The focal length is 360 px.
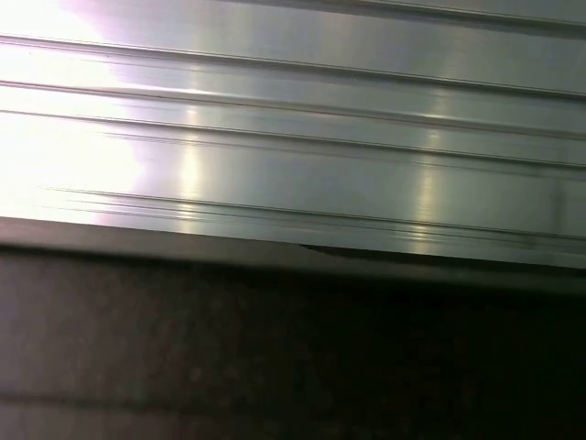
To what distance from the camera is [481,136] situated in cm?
20.7

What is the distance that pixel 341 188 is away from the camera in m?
0.215

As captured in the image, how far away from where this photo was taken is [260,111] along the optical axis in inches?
8.00

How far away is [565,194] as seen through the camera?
0.706 ft

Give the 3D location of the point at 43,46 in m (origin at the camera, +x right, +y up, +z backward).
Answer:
(-0.138, 0.099, -0.199)

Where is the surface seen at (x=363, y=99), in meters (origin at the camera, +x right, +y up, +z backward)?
(0.041, 0.071, -0.203)

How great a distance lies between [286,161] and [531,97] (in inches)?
5.70

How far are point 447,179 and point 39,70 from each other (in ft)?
0.791

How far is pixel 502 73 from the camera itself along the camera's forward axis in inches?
7.95

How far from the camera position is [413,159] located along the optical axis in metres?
0.211

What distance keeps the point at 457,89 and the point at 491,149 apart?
0.040 m

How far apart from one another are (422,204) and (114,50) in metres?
0.197

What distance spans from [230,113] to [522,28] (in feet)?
0.561

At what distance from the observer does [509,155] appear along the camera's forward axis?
20.8cm

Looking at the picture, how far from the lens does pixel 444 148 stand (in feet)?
0.679

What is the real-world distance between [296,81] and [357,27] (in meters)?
0.045

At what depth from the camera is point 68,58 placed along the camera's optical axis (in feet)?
0.656

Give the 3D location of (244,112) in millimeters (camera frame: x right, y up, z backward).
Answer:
(-26, 63, -203)
